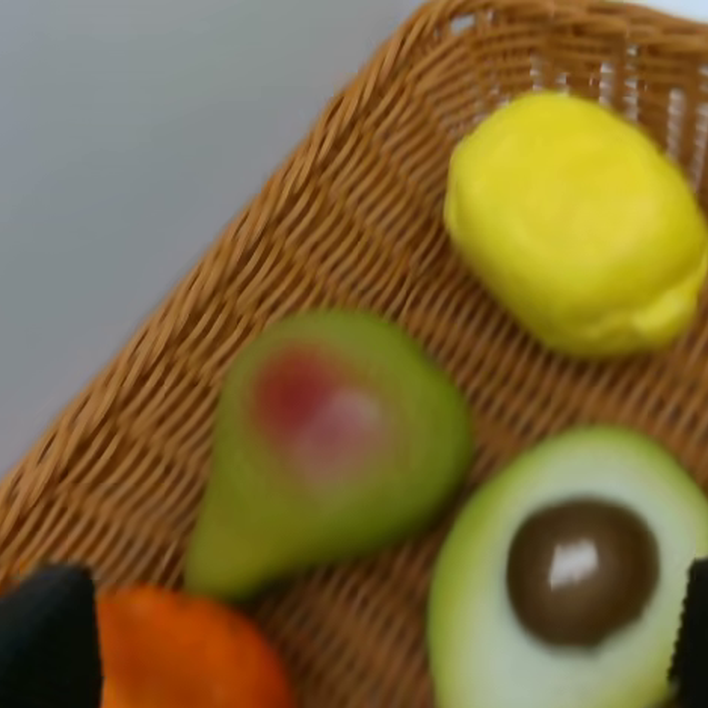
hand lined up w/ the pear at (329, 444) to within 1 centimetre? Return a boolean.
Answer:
False
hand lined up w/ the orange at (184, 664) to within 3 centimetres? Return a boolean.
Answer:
False
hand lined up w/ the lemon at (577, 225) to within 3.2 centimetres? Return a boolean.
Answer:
False
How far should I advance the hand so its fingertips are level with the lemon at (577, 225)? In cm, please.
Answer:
The lemon at (577, 225): 11.7 centimetres.
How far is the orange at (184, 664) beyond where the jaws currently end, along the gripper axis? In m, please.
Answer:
I'd say 0.065 metres.
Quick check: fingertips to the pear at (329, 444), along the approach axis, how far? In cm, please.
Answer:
Looks like 8.4 centimetres.
